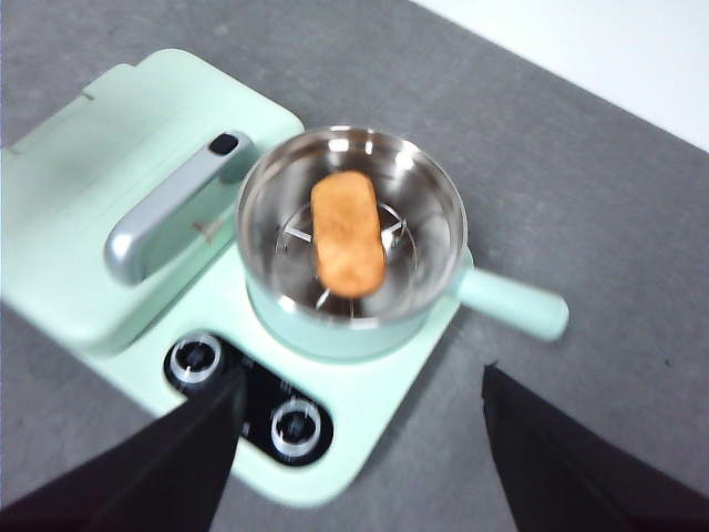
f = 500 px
**Question:** Looking at the orange-brown potato at (350, 259), how wide is it (centimetres)? Return JSON.
**Answer:** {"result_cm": 4.5}

**Question:** how far away is the orange-brown potato at (350, 259) from the camera in this shot
Give it in centimetres. Return JSON.
**Answer:** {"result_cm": 32.7}

**Question:** Length of the orange-brown potato at (350, 259) (longest side) (centimetres)? Return JSON.
**Answer:** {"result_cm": 9.1}

